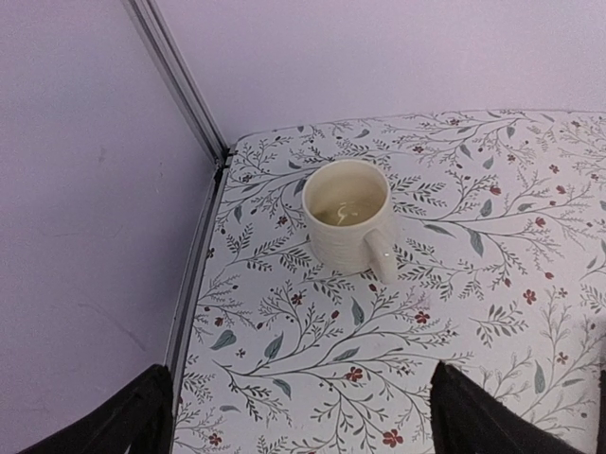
Edge to edge, the cream mug @ (347,210) spans 8.6 cm.
Measured along its longest side, the cream mug @ (347,210) is about 12.3 cm.
The cream mug @ (347,210) appears at a camera distance of 37.8 cm.
